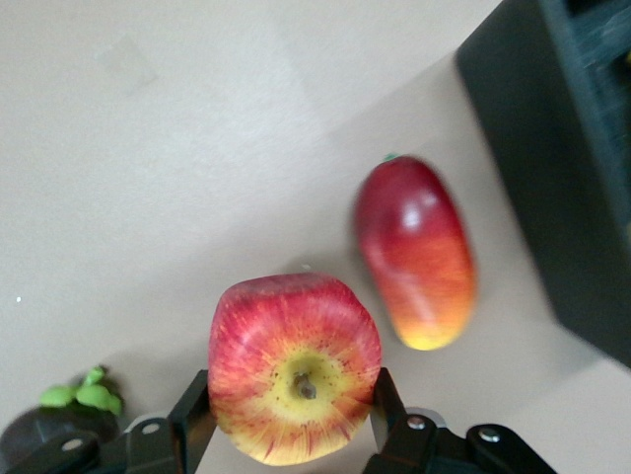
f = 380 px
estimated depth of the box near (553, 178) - 20 cm
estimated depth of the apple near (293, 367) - 13 cm
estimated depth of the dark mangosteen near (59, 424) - 21 cm
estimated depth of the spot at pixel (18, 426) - 21 cm
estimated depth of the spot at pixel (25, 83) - 22 cm
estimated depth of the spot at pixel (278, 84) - 24 cm
